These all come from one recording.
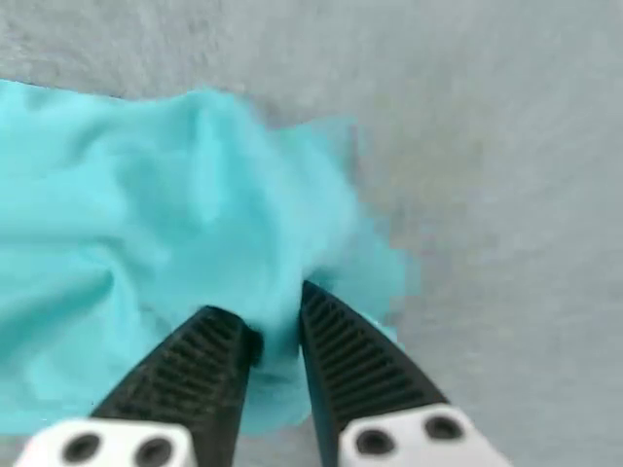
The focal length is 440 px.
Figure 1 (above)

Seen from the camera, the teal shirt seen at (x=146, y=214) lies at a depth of 19.9 cm.
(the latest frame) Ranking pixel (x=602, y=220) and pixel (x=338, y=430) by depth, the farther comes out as pixel (x=602, y=220).
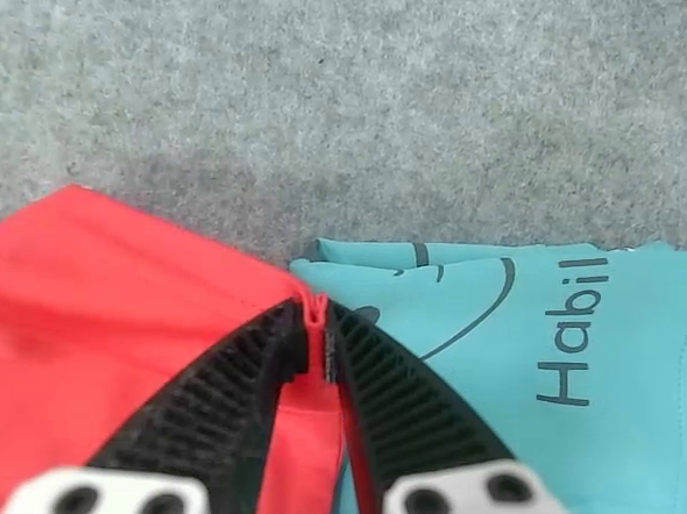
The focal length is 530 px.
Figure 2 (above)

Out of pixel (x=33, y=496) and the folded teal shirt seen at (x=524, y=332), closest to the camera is pixel (x=33, y=496).
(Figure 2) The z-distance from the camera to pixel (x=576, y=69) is 19.9 cm.
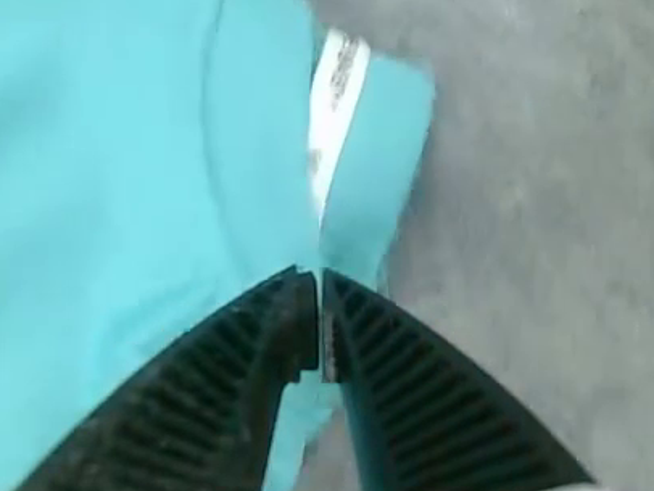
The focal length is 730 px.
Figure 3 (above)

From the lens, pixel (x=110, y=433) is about 9.4 cm away.
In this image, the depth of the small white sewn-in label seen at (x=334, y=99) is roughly 16.5 cm.
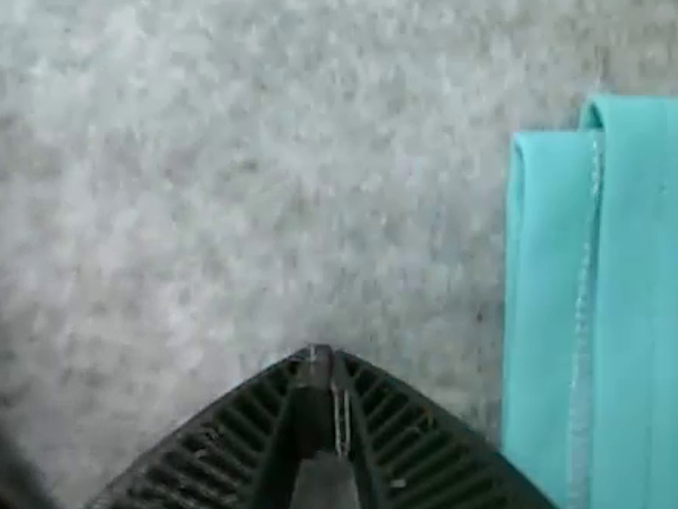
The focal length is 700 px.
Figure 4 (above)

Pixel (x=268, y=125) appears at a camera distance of 12.3 cm.
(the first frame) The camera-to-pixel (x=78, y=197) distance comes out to 19.5 cm.
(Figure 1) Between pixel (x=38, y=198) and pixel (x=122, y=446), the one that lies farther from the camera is pixel (x=38, y=198).
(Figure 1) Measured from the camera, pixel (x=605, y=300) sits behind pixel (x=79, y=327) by 12.3 cm.
